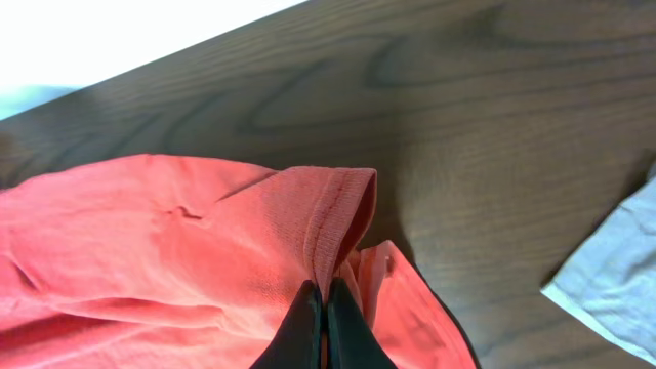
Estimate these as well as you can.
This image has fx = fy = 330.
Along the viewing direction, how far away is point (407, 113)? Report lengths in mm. approximately 284 millimetres
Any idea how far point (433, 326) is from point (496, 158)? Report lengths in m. approximately 0.141 metres
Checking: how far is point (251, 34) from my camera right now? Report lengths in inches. approximately 13.5 inches
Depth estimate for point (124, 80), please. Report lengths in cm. approximately 40.3 centimetres
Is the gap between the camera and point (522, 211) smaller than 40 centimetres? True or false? true
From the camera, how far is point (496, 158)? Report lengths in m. approximately 0.259 metres
